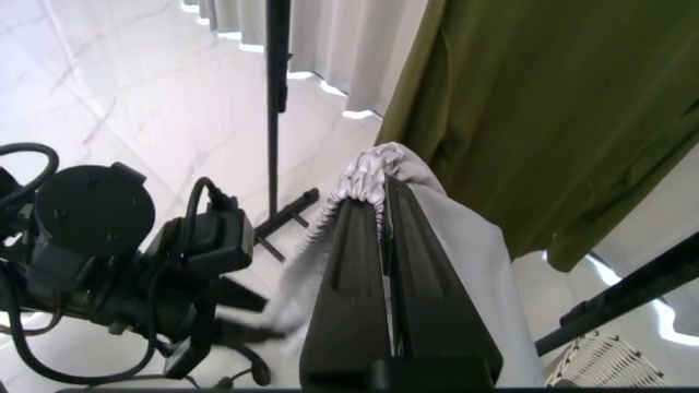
Q: What's the depth to pixel (578, 287) in feet? A rough figure will do. Reply in plain English.
A: Looks like 4 ft.
Q: Relative to the camera, is pixel (228, 79) farther off than pixel (641, 83)?
A: yes
Q: the depth at pixel (48, 68) in feet? A rough figure will do. Reply in plain English.
A: 5 ft, roughly.
Q: Could you tell me how far apart pixel (641, 83) and pixel (48, 68) really are in feet? A rough figure will do. Reply in plain English.
A: About 6 ft, straight-line.
Q: need distance pixel (578, 287) to pixel (305, 111)
Give it in feet. A rough figure will do. Reply in plain English.
A: It comes to 4 ft.
